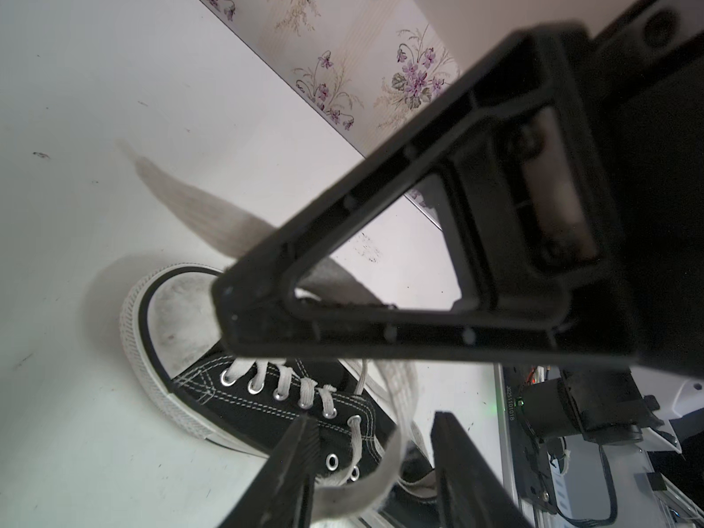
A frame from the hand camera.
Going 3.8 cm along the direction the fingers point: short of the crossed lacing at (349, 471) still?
Yes.

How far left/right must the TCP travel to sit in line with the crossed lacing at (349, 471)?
The side-to-side move that centers the gripper on the crossed lacing at (349, 471) is 1.8 cm to the left.

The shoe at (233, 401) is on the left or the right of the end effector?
Horizontally, the shoe at (233, 401) is offset from the gripper to the left.

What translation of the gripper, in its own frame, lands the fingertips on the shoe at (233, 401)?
In the end effector's own frame, reaching the shoe at (233, 401) takes a move of 8.1 cm to the left, 5.4 cm down and 5.3 cm forward.

